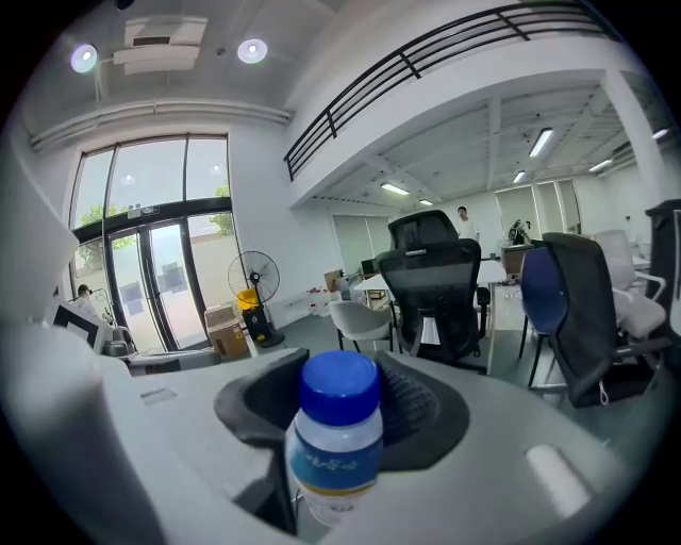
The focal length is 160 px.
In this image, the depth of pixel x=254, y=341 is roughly 248.4 centimetres.
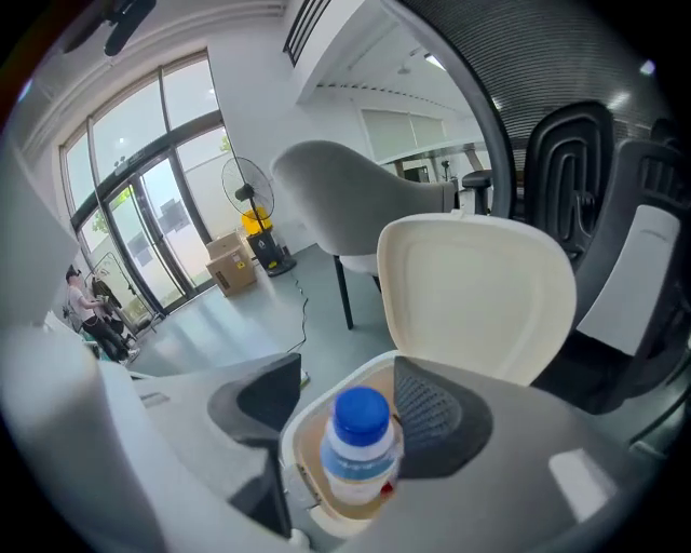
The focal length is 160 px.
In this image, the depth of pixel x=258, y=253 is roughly 221.0 centimetres.
